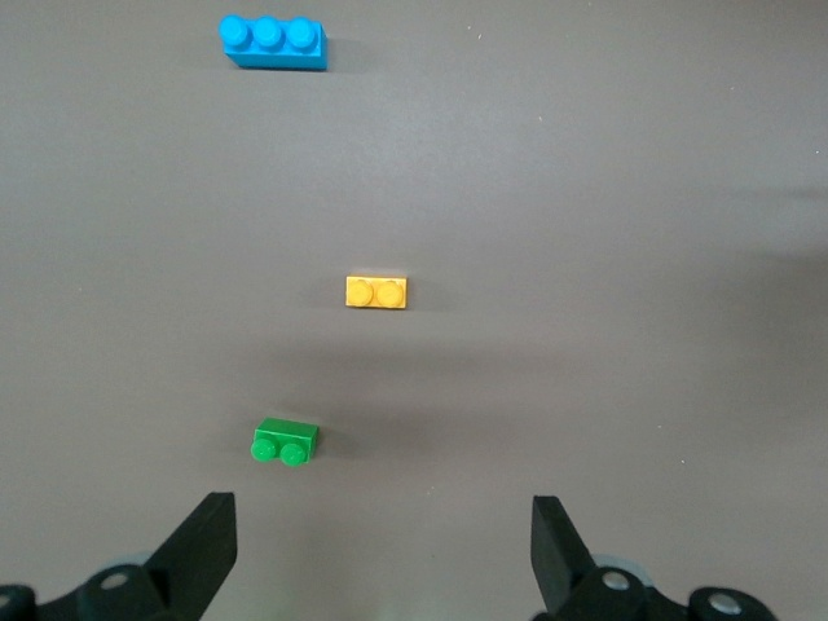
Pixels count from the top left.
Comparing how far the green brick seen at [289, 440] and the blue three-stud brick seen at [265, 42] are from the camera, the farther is the green brick.
